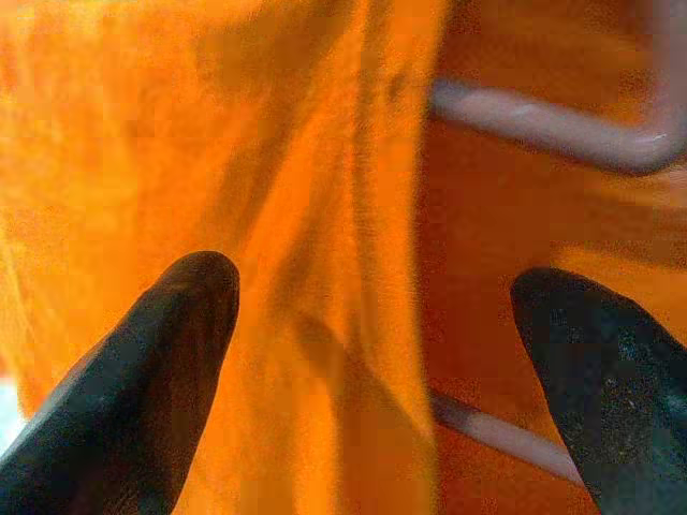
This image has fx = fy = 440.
Depth comparison of the spot at pixel <288, 468> and the spot at pixel <604, 418>: the farther is the spot at pixel <288, 468>.
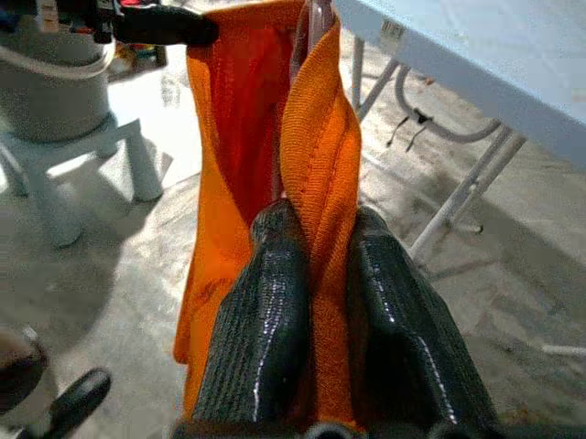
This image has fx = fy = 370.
Depth comparison of the spot at pixel <374, 244> and the spot at pixel <498, 345>: the farther is the spot at pixel <498, 345>.
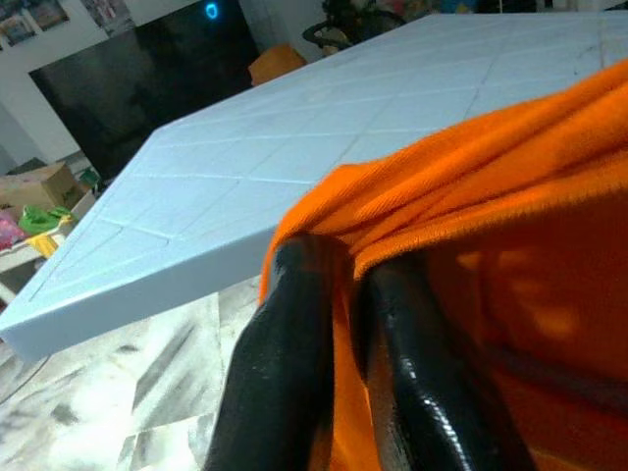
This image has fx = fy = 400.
Depth comparison of the spot at pixel <454, 178> and the spot at pixel <73, 404>: the farther is the spot at pixel <73, 404>.
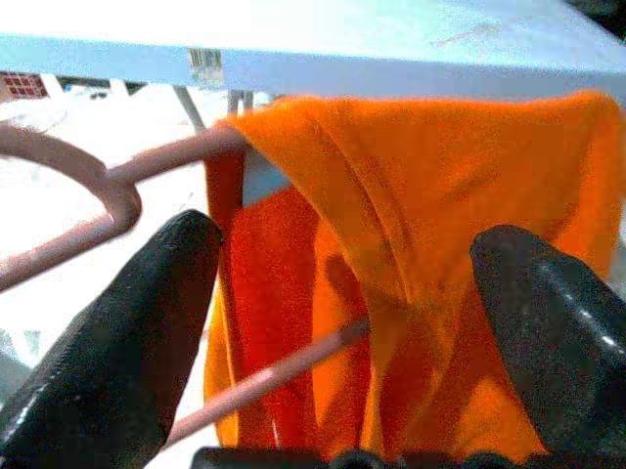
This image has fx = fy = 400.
Depth comparison of the spot at pixel <20, 24> and the spot at pixel <428, 323>: the farther is the spot at pixel <20, 24>.
